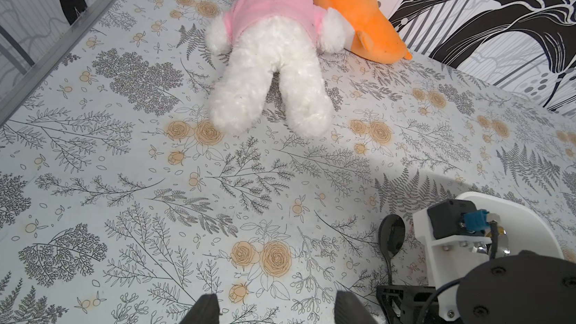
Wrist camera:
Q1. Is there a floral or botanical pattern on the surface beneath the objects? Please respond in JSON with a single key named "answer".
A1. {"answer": "yes"}

Q2. Determine whether the spoon near (391, 236) is within 400 mm of the end-effector fingertips. True or false?
A2. true

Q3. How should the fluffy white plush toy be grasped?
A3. Gently, around its soft body

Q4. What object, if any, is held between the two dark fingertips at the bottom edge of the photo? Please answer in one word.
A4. Nothing

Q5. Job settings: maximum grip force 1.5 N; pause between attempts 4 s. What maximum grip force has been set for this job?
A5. 1.5 N

